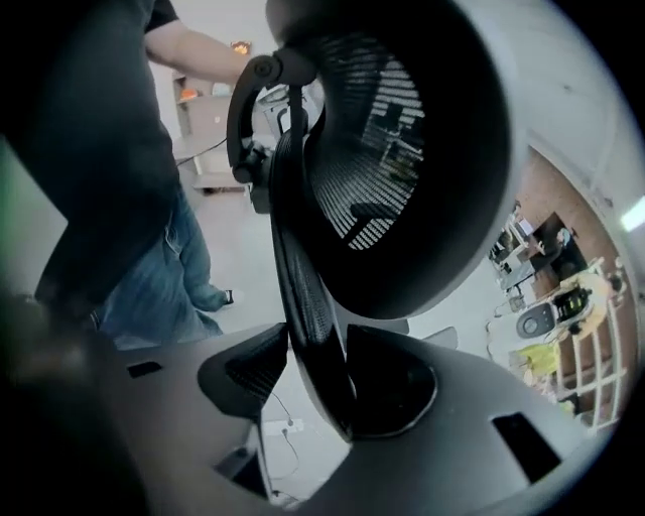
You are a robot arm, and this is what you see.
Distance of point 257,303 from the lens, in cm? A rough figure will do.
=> 95 centimeters
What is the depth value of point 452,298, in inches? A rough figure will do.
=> 53 inches
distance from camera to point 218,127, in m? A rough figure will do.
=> 0.97 meters
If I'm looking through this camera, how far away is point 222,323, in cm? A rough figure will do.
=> 84 centimeters
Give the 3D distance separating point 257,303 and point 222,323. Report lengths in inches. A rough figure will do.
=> 11 inches
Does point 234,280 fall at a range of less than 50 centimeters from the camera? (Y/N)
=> N
